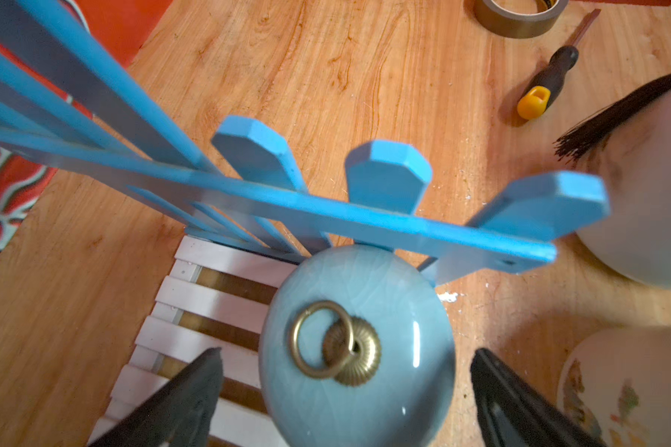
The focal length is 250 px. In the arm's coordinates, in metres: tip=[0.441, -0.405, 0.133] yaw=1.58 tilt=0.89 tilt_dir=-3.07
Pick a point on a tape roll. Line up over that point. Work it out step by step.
Tape roll: pixel (509, 24)
Going straight down, the gripper lands at: (343, 359)
Error right in the picture ~ 0.191 m
Error up in the picture ~ 0.322 m
Picture right, in the arm's axes = (cos(yaw), sin(yaw)) = (cos(1.58), sin(1.58)) = (-0.009, 1.000)
Picture up, in the arm's axes = (-sin(yaw), cos(yaw)) = (-1.000, -0.009)
Move = error right * picture right + error up * picture up = 0.191 * (-0.009, 1.000) + 0.322 * (-1.000, -0.009) = (-0.324, 0.188) m
New position = tip + move = (0.441, -0.405) + (-0.324, 0.188) = (0.117, -0.217) m
Distance to move = sqrt((-0.324)**2 + 0.188**2) = 0.375 m
Lined up already (within 0.02 m)? 0.375 >= 0.02, so no
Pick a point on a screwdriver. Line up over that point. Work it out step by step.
Screwdriver: pixel (544, 88)
Going straight down, the gripper lands at: (343, 359)
Error right in the picture ~ 0.188 m
Error up in the picture ~ 0.209 m
Picture right, in the arm's axes = (cos(yaw), sin(yaw)) = (cos(1.58), sin(1.58)) = (-0.009, 1.000)
Picture up, in the arm's axes = (-sin(yaw), cos(yaw)) = (-1.000, -0.009)
Move = error right * picture right + error up * picture up = 0.188 * (-0.009, 1.000) + 0.209 * (-1.000, -0.009) = (-0.211, 0.186) m
New position = tip + move = (0.441, -0.405) + (-0.211, 0.186) = (0.230, -0.219) m
Distance to move = sqrt((-0.211)**2 + 0.186**2) = 0.281 m
Lined up already (within 0.02 m)? 0.281 >= 0.02, so no
